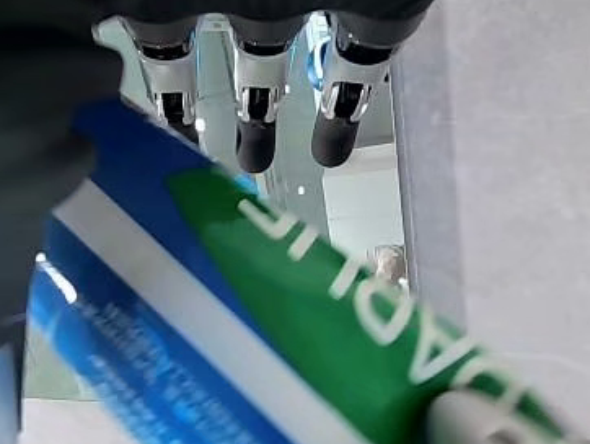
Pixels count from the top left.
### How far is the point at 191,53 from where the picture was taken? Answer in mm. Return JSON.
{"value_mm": 149}

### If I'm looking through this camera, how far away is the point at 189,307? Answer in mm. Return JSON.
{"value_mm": 90}

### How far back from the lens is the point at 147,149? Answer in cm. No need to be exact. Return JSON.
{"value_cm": 10}

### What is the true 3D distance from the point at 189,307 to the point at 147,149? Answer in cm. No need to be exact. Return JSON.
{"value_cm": 4}

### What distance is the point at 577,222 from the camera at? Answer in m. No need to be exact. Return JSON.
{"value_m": 0.47}

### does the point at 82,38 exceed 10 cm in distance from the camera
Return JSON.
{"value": false}

